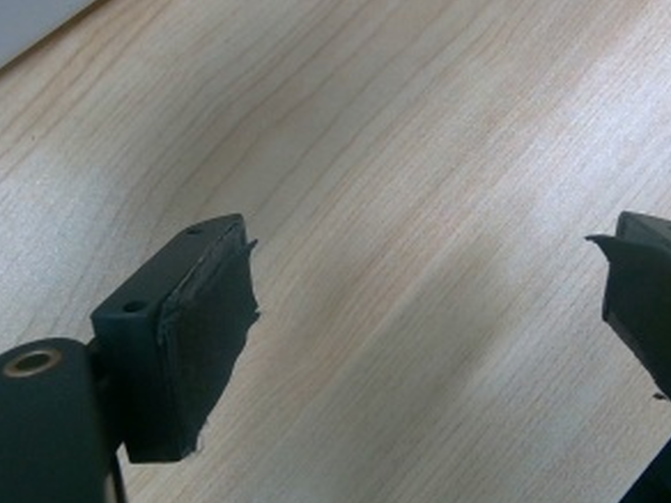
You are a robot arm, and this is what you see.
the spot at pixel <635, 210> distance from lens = 12.7 centimetres
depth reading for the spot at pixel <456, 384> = 12.9 centimetres
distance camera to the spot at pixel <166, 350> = 7.4 centimetres
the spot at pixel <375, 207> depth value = 12.9 centimetres
